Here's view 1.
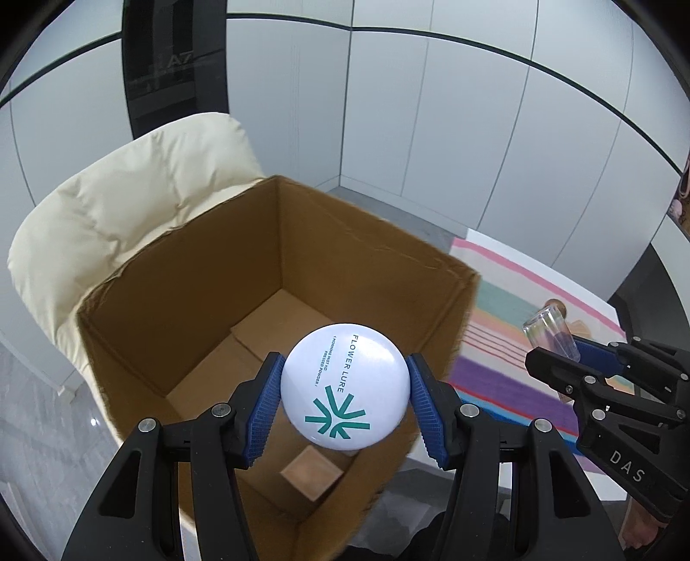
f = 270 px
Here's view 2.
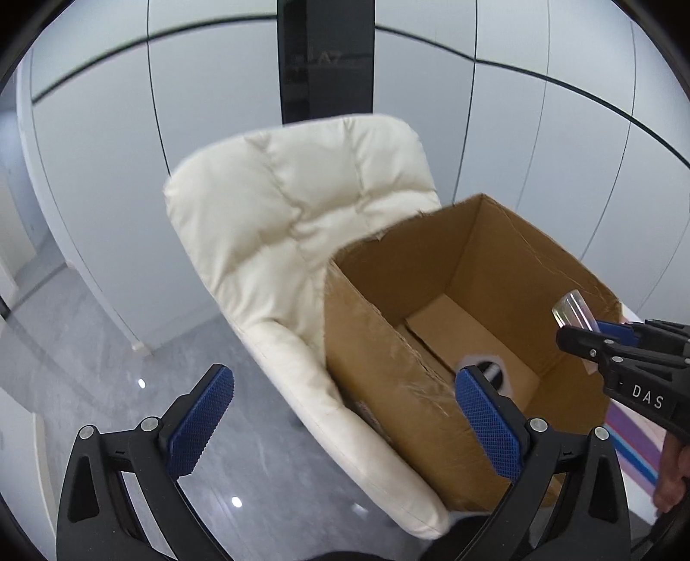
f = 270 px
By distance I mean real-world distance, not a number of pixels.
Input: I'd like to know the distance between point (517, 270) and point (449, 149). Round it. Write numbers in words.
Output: one hundred twenty-one centimetres
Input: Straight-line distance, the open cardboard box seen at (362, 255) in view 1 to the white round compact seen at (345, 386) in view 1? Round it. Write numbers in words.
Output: twenty-three centimetres
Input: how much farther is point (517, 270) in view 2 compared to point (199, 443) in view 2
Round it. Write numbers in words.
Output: twenty-eight centimetres
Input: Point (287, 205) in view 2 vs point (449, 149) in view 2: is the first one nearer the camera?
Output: yes
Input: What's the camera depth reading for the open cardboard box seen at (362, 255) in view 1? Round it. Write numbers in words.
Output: thirty-two centimetres
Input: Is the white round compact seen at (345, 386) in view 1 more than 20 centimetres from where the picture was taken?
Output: no
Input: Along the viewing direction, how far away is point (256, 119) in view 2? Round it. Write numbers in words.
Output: sixty-four centimetres
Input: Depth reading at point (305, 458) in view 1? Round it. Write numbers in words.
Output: twenty-five centimetres
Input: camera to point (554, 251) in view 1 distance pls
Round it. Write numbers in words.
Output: one hundred two centimetres
